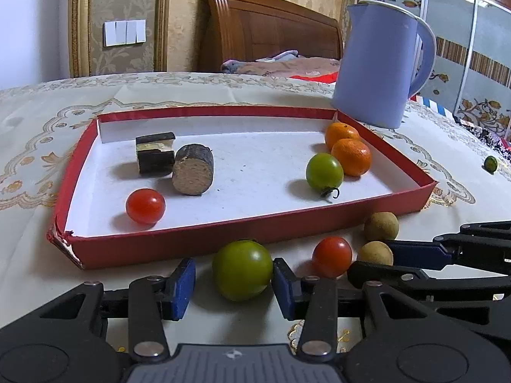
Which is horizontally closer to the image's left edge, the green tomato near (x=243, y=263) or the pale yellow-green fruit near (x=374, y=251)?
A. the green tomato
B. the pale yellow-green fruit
A. the green tomato
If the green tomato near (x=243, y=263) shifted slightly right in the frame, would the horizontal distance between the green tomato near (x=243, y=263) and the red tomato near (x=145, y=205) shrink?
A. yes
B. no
B. no
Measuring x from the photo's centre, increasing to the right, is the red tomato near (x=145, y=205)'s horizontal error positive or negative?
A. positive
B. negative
B. negative
